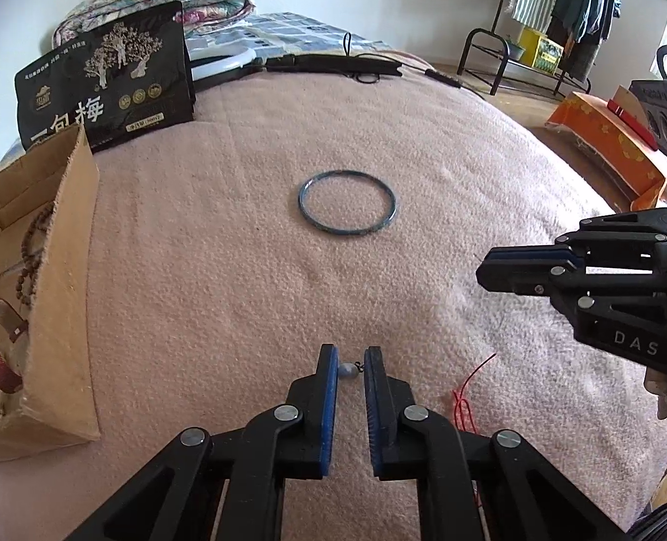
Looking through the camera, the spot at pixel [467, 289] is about 17.9 centimetres away.
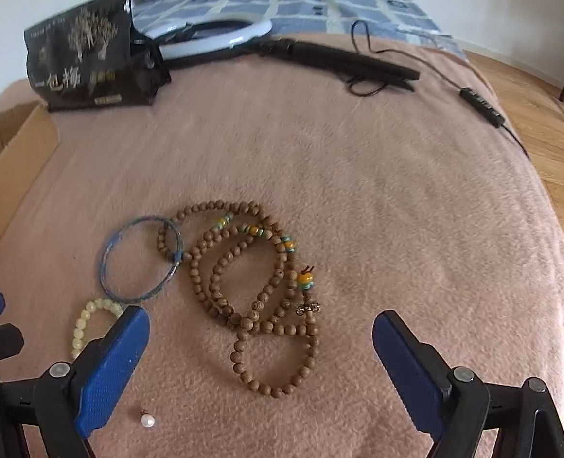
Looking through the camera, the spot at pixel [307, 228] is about 20.8 centimetres away.
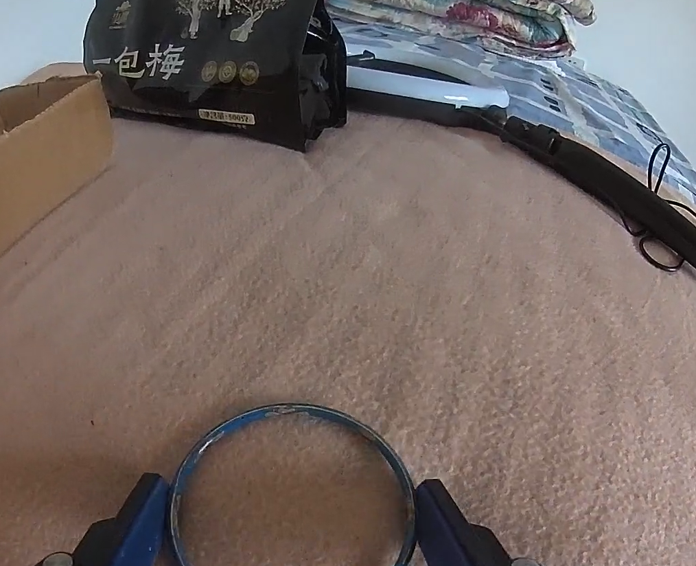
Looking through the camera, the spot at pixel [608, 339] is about 17.1 centimetres away.
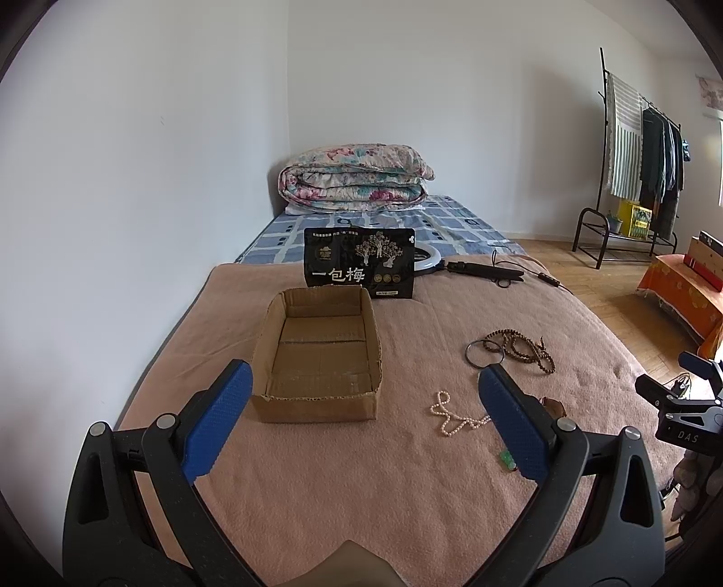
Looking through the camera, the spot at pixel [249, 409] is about 34.5 centimetres away.
